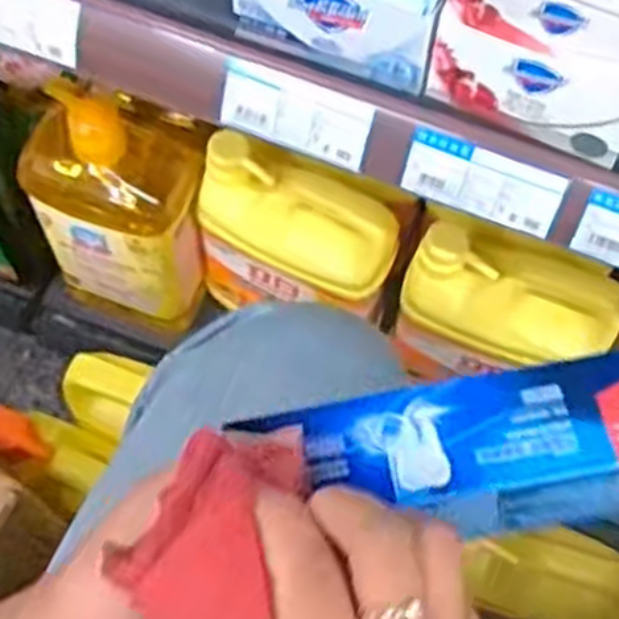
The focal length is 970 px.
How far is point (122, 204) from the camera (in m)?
0.68
